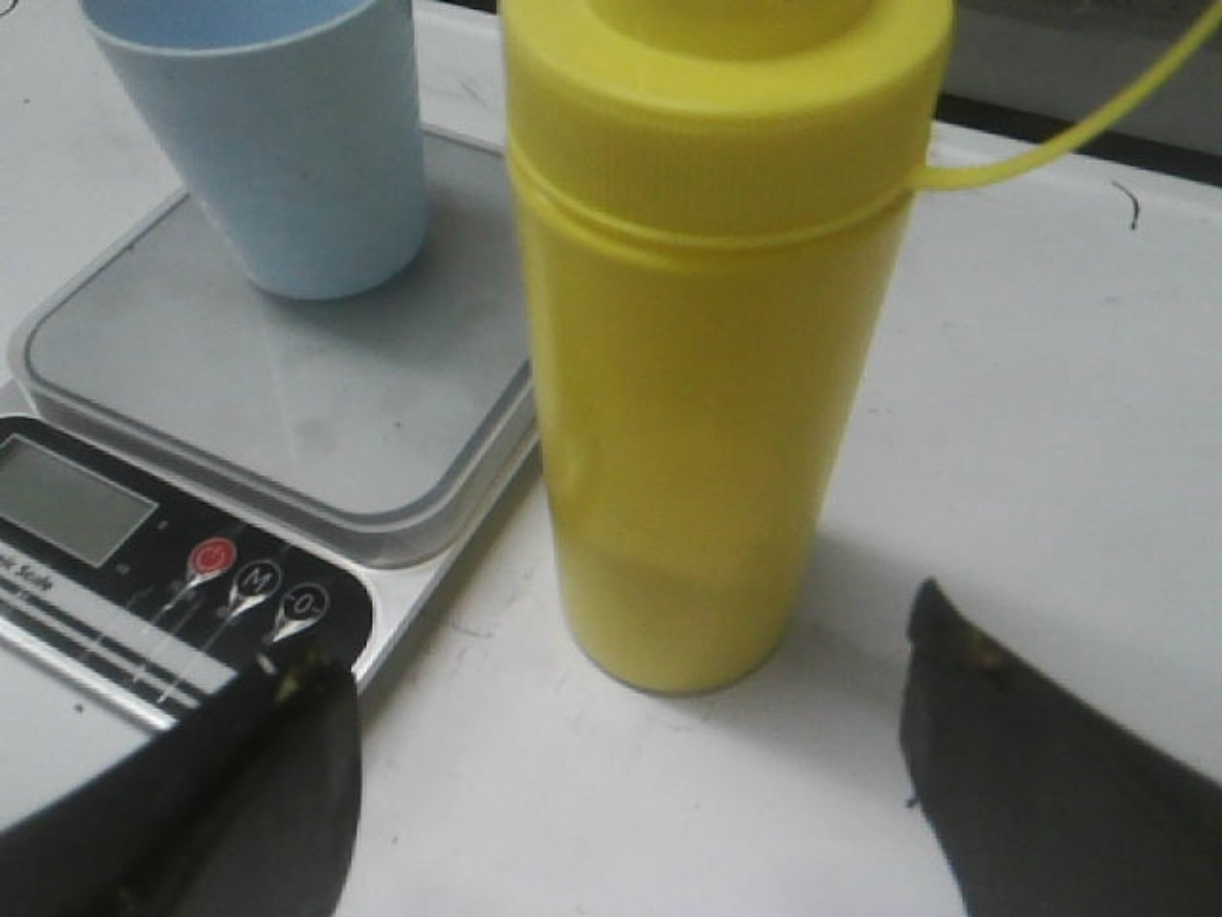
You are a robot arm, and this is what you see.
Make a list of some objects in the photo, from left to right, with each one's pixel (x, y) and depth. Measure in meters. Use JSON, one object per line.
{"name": "digital kitchen scale", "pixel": [212, 469], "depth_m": 0.242}
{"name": "light blue cup", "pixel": [294, 125], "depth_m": 0.215}
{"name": "yellow squeeze bottle", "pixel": [715, 197], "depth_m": 0.119}

